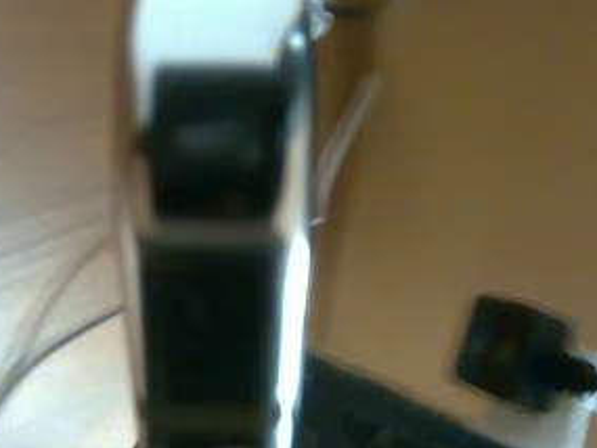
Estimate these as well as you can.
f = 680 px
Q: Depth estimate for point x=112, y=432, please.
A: Approximately 52.3 cm
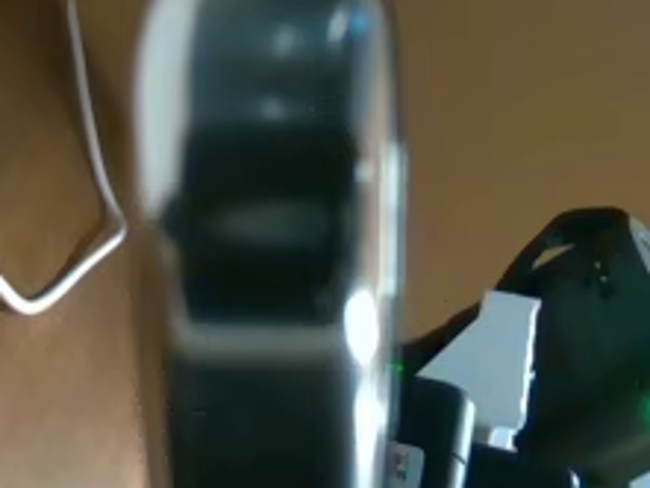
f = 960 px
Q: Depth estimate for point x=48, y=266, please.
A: Approximately 67.8 cm
